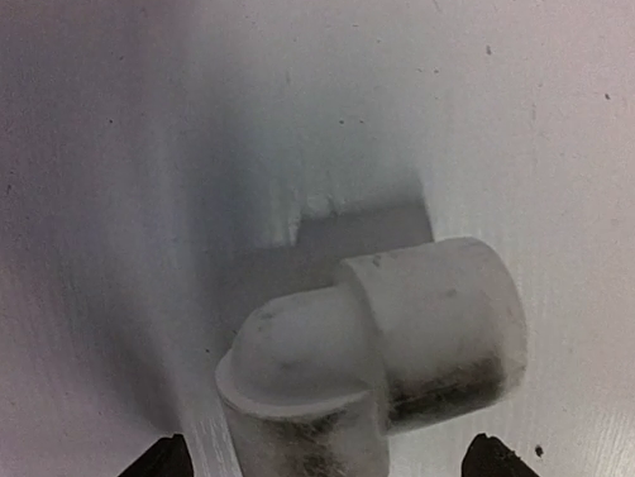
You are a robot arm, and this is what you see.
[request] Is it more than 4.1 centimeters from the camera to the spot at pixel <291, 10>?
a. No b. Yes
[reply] b.
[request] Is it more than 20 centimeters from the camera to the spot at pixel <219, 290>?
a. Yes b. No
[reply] b.
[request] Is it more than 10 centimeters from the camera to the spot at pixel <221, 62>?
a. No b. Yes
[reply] a.
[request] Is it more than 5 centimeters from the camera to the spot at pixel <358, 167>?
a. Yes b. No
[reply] a.
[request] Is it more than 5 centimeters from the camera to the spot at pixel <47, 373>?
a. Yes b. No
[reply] a.
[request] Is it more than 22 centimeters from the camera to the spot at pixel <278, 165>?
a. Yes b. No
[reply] b.
